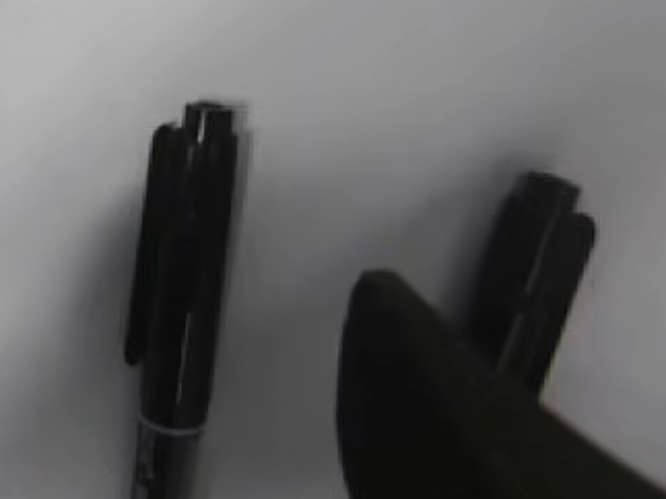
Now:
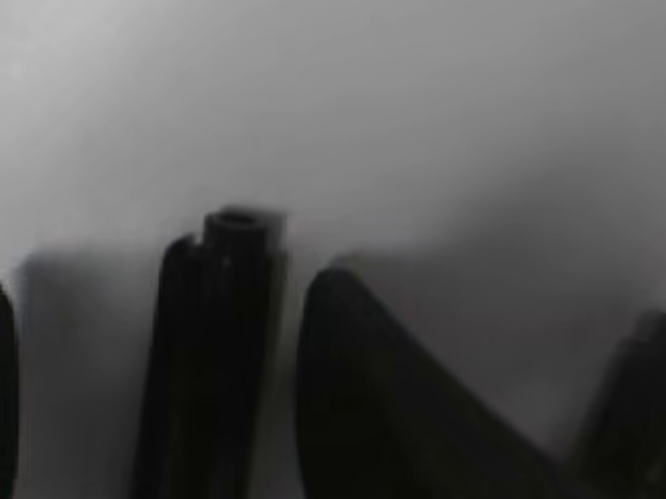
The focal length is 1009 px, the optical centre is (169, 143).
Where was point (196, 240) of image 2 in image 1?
[178, 124]
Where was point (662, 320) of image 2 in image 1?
[530, 178]
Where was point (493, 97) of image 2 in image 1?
[405, 10]
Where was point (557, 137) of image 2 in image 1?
[453, 39]
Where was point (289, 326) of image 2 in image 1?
[251, 193]
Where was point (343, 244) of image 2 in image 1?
[292, 126]
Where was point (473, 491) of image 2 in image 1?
on the gripper
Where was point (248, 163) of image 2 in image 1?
[218, 65]
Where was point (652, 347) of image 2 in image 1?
[522, 196]
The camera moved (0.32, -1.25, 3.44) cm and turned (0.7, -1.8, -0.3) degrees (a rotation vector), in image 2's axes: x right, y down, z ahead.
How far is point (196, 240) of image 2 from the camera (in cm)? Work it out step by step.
In image 1: (178, 124)
Lens distortion: small
With the camera's turn undone = (178, 124) rotated by (-0.7, 1.8, 0.3) degrees = (210, 136)
Parallax in y = 136 - 240 = -104 px
Pixels from centre = 136 - 143 = -7 px
Depth = (focal length * move down - pixels from centre * move ahead) / parallax = (1009 * (-1.25) - (-7) * 3.44) / (-104) = (-1261.25 - (-24.08)) / (-104) = -1237.17 / (-104) = 11.9 cm
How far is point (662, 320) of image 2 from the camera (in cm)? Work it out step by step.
In image 1: (530, 178)
Lens distortion: small
With the camera's turn undone = (530, 178) rotated by (-0.7, 1.8, 0.3) degrees = (566, 193)
Parallax in y = 193 - 320 = -127 px
Pixels from centre = 193 - 143 = 50 px
Depth = (focal length * move down - pixels from centre * move ahead) / parallax = (1009 * (-1.25) - 50 * 3.44) / (-127) = (-1261.25 - 172) / (-127) = -1433.25 / (-127) = 11.3 cm
